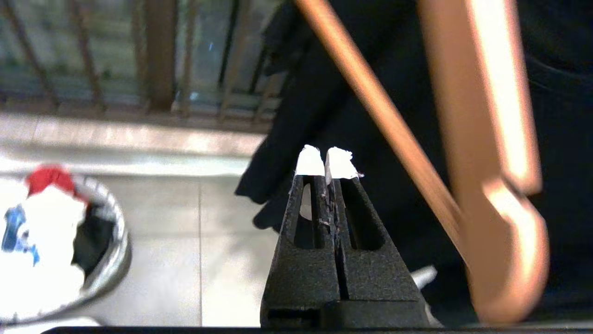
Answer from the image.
What's the distance from my viewpoint to point (269, 105)? Use a full sentence. Answer: Point (269, 105) is at a depth of 107.0 centimeters.
When you look at this photo, can you tell me which of the two, point (260, 56) or point (230, 200), is positioned farther away from the camera that took it? Use a full sentence. Answer: Of point (260, 56) and point (230, 200), the one farther from the camera is point (230, 200).
What's the as-the-crow-flies distance from point (230, 200) to point (260, 56)? Use a full sentence. Answer: Point (230, 200) and point (260, 56) are 55.4 centimeters apart.
